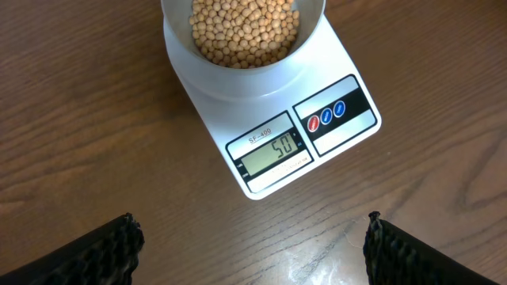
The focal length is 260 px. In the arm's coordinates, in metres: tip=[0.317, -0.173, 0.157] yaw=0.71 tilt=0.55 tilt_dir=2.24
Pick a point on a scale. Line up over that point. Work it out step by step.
Scale: at (283, 127)
Going straight down, the gripper lands at: (251, 193)
Gap right in the picture ≈ 0.031 m
Gap up in the picture ≈ 0.062 m
Picture right, in the arm's axes = (cos(yaw), sin(yaw)) = (cos(0.71), sin(0.71)) = (0.758, 0.652)
Picture up, in the arm's axes = (-sin(yaw), cos(yaw)) = (-0.652, 0.758)
Move = gap right · picture right + gap up · picture up = 0.031 · (0.758, 0.652) + 0.062 · (-0.652, 0.758) = (-0.017, 0.067) m
New position = tip + move = (0.317, -0.173) + (-0.017, 0.067) = (0.300, -0.106) m
Length of the move = √((-0.017)² + 0.067²) = 0.069 m
Lined up before moving (within 0.02 m)? 0.069 ≥ 0.02, so no
